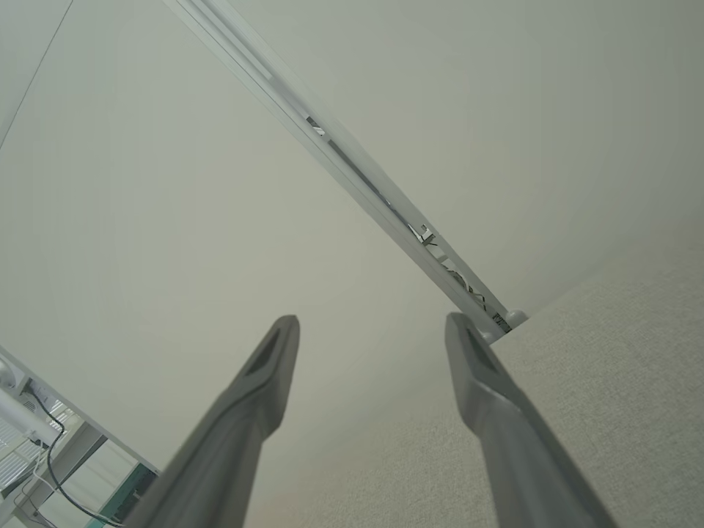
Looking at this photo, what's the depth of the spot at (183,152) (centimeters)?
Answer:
~74.3 cm
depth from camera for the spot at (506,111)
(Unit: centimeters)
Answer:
~61.5 cm
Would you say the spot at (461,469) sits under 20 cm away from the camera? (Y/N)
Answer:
N
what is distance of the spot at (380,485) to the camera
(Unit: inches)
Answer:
~14.9 in
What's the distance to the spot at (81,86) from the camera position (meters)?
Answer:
~0.742 m
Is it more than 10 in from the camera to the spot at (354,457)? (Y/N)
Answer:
Y
